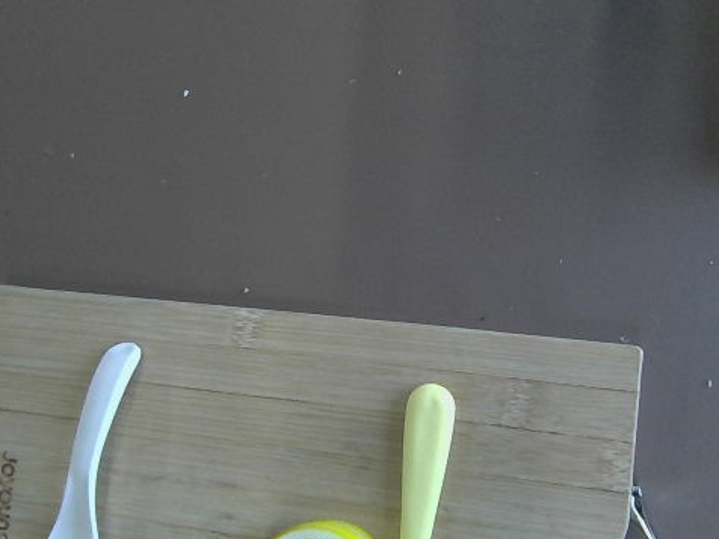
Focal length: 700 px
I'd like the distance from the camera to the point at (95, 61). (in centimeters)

Its depth is about 39.2 cm.

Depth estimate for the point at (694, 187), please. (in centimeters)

31.6 cm from the camera.

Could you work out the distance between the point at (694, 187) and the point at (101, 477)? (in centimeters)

About 31.7 cm apart.

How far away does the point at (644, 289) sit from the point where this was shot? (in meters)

Approximately 0.317 m.

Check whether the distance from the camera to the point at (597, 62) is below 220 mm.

No.

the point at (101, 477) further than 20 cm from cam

Yes.

